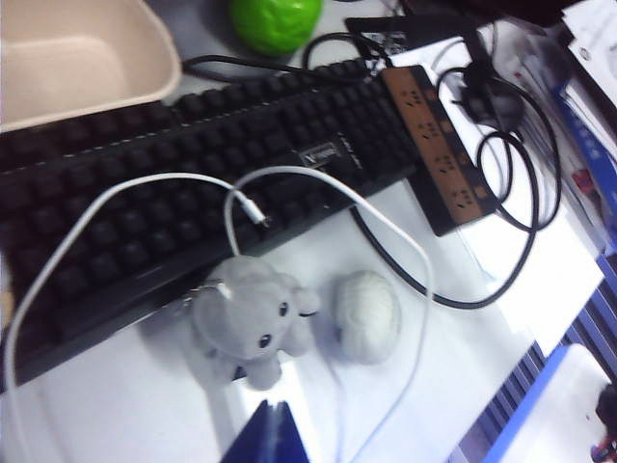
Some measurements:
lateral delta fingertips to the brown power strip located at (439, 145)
Right 14.0 cm

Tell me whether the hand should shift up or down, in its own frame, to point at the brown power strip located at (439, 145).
Down

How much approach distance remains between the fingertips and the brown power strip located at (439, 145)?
40.5 cm

